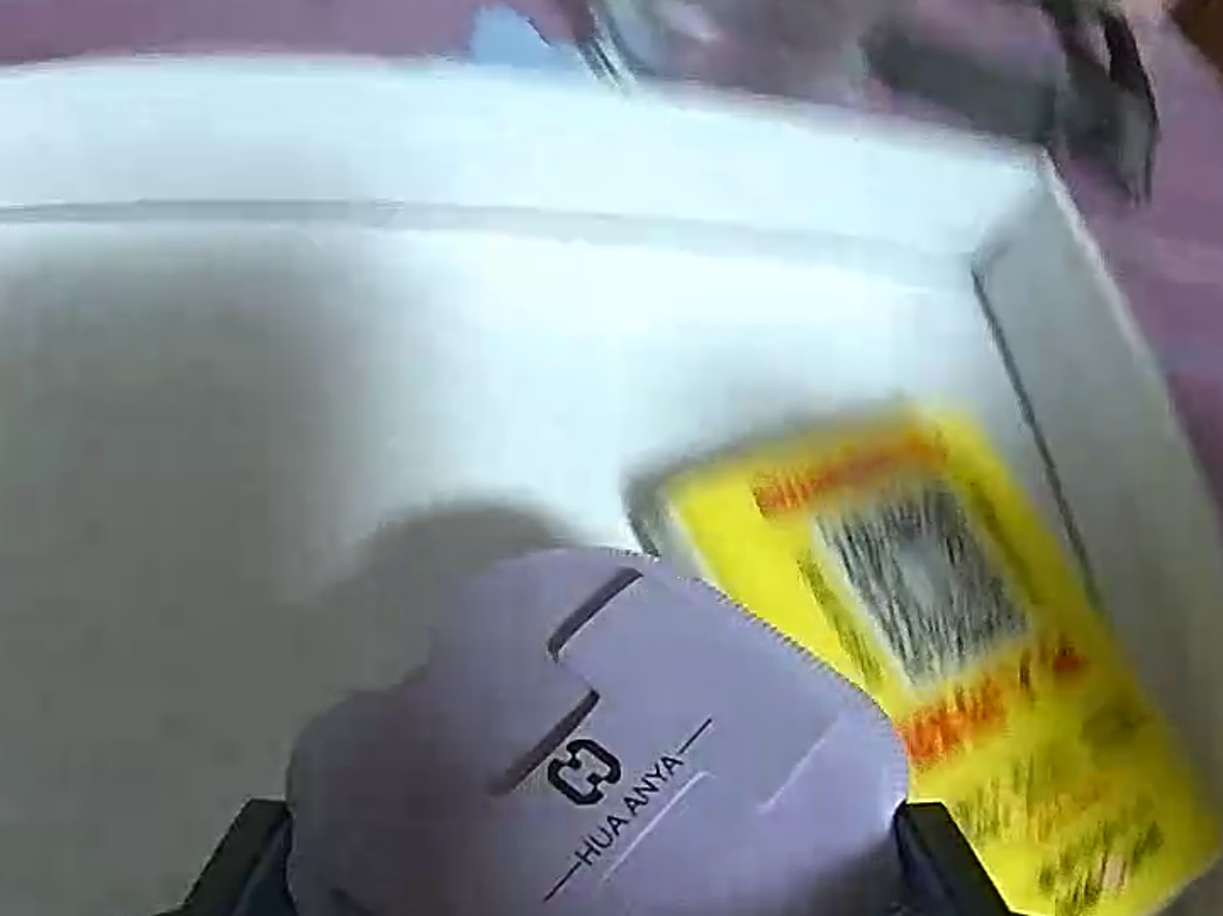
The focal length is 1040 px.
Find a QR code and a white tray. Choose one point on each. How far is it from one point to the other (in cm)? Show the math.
QR code: pixel (938, 599), depth ≈ 17.0 cm
White tray: pixel (90, 424), depth ≈ 17.4 cm
Gap in the image plane ≈ 15.4 cm
Depth gap = 17.4 - 17.0 = 0.4 cm
Straight-line distance = √(gap in the image plane² + depth gap²) = √(15.4² + 0.4²) = 15.4 cm
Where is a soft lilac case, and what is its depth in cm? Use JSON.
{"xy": [609, 821], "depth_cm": 11.0}
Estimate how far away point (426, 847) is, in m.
0.109
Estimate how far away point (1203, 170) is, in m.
0.315
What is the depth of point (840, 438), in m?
0.185
